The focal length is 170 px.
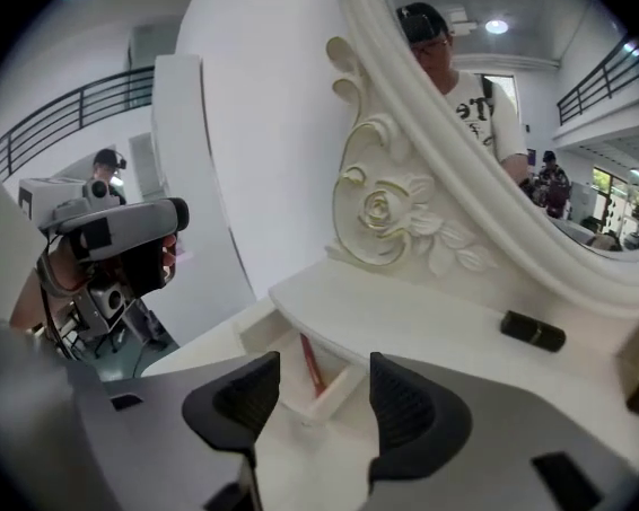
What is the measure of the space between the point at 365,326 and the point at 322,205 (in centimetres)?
26.0

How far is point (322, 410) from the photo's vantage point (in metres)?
0.12

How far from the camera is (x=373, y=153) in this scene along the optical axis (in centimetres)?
18.5

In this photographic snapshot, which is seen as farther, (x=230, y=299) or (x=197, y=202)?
(x=230, y=299)

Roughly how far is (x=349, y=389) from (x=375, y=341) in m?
0.07

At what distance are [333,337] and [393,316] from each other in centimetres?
7.1

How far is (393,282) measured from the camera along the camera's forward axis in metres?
0.23

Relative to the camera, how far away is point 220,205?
2.921 ft

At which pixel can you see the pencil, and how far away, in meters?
[312,364], 0.210 meters

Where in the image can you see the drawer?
(261, 337)

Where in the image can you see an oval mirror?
[524, 148]

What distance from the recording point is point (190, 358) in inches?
9.63

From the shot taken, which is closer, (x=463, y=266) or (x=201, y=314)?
(x=463, y=266)

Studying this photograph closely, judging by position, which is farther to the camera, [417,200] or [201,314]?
[201,314]

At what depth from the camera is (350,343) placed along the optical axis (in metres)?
0.15

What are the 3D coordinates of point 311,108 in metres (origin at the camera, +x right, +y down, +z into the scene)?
(-0.017, -0.276, 0.268)

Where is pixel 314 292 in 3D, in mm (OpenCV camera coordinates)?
(-7, 52, 233)

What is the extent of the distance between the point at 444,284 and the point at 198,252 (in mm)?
1091

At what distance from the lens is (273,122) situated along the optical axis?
353 mm

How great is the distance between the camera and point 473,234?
140 mm
